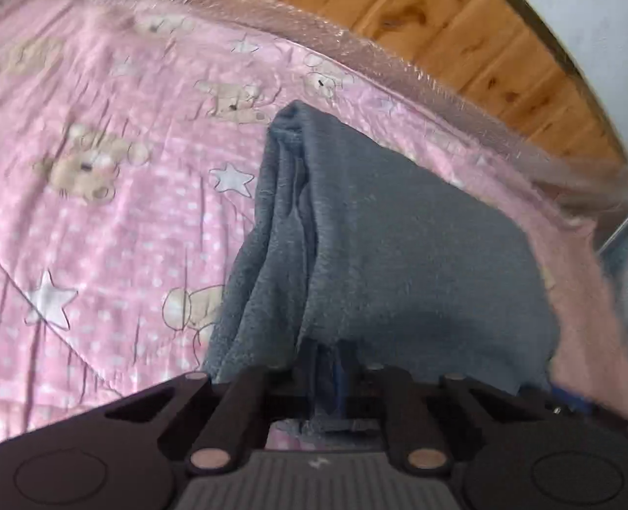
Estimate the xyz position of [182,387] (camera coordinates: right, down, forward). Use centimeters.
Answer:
(-3.3, 3.3, 8.4)

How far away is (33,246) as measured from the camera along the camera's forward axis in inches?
5.42

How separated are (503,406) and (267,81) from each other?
0.316 m

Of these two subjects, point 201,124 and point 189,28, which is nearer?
point 201,124

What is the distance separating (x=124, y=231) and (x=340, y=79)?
29.4cm

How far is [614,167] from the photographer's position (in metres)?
0.585

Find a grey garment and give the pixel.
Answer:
(396, 248)

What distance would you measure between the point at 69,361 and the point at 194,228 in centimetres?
9.9

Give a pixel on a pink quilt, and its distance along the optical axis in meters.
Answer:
(73, 238), 0.152 meters

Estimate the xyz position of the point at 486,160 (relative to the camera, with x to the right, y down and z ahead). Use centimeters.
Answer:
(25.5, -14.3, 49.0)

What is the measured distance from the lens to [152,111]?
0.719 ft

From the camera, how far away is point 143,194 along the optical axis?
18.7 centimetres

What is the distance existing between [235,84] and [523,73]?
0.411 metres

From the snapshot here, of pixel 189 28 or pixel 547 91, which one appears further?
pixel 547 91

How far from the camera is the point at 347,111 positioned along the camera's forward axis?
0.353 m

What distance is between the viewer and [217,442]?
0.205 ft

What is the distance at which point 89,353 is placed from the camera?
133mm

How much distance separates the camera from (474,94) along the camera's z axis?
1.486 ft

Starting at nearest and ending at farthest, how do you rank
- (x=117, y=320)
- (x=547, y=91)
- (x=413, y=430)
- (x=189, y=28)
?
(x=413, y=430) < (x=117, y=320) < (x=189, y=28) < (x=547, y=91)
